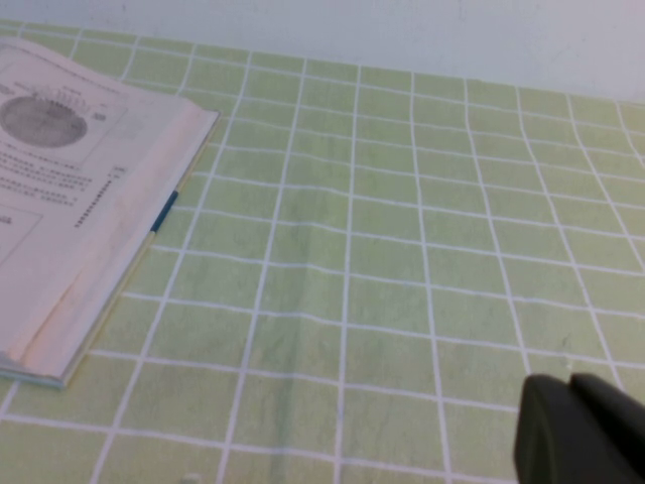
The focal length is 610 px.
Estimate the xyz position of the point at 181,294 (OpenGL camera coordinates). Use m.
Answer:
(-0.073, -0.021, -0.325)

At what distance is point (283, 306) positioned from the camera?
0.328 m

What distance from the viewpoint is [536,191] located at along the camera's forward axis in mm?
454

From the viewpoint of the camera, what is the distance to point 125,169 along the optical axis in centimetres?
39.1

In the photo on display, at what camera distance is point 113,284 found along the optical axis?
0.321 m

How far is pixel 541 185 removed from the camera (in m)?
0.461

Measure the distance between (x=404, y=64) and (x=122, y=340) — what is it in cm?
38.7

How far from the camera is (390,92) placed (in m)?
0.536

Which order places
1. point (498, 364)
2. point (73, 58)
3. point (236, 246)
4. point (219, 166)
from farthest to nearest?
point (73, 58) → point (219, 166) → point (236, 246) → point (498, 364)

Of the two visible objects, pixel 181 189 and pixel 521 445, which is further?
pixel 181 189

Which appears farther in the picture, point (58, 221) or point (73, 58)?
point (73, 58)

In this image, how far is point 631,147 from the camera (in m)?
0.528

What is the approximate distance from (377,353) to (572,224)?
0.654ft

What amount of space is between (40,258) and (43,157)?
0.090 meters

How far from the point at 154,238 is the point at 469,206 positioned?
214mm

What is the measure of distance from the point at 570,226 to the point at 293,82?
255 mm

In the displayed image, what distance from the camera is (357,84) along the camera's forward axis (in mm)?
537

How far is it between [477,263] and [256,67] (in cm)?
27.5

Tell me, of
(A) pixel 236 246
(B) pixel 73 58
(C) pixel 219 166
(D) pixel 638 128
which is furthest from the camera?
(D) pixel 638 128

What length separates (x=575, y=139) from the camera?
0.524 metres

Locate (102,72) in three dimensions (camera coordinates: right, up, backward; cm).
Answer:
(-17.4, 14.7, -49.3)

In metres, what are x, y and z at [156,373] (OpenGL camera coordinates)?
(-0.076, -0.055, -0.285)

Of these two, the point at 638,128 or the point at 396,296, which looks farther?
the point at 638,128
